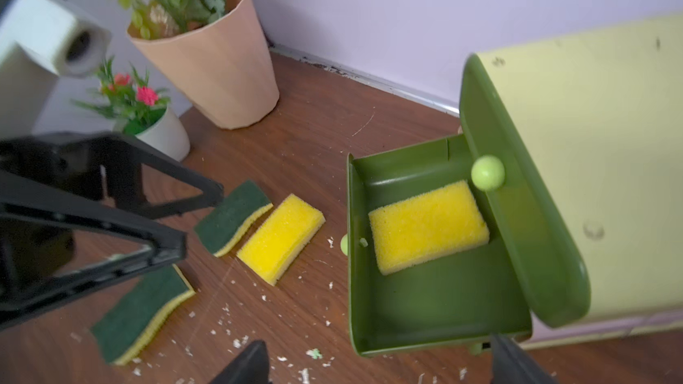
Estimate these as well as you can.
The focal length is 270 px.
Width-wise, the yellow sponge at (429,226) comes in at 70 mm.
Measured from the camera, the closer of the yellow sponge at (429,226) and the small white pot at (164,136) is the yellow sponge.
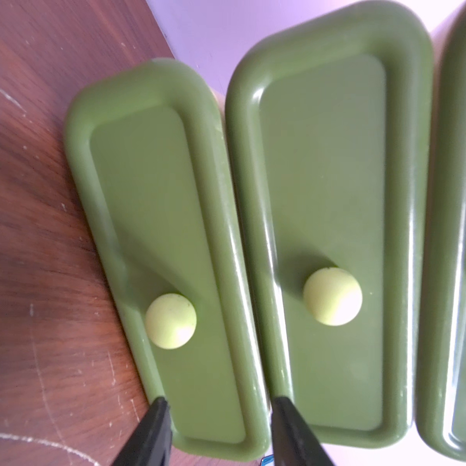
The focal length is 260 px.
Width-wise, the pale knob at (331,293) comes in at 23 mm.
